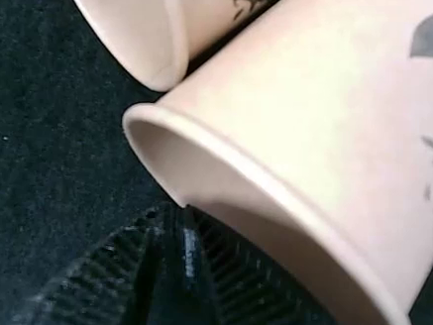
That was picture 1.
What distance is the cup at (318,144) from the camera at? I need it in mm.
82 millimeters
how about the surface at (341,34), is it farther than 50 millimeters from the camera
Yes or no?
yes
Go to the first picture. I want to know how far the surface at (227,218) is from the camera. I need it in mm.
134 millimeters
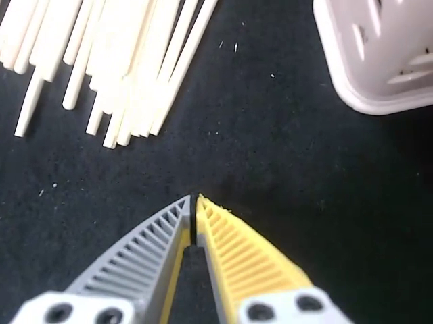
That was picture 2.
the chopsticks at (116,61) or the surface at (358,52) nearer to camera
the surface at (358,52)
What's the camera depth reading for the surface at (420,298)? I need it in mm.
123 millimeters
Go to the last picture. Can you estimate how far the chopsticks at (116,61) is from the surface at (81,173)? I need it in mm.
58 millimeters
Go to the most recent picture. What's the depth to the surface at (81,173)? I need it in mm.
153 millimeters
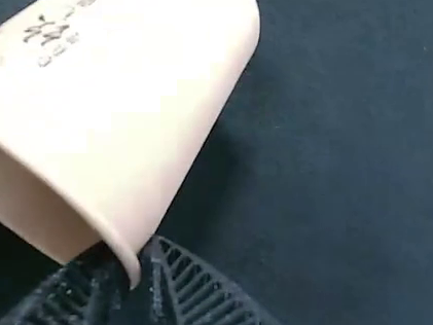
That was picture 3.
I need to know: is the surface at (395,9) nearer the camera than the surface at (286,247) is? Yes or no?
no
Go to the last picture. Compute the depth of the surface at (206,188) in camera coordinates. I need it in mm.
198 millimeters
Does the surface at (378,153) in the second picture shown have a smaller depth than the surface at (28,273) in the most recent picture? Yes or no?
yes
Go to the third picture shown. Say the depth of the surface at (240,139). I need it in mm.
211 millimeters
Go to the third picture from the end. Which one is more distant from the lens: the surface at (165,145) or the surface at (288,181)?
the surface at (165,145)
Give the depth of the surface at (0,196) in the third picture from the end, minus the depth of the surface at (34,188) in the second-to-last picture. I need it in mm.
-22 millimeters
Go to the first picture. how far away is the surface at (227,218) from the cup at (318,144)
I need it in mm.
58 millimeters
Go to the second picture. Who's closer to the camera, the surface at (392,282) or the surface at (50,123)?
the surface at (392,282)
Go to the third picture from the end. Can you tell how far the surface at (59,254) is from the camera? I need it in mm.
134 millimeters
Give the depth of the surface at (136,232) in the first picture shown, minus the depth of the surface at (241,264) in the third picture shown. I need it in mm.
-74 millimeters
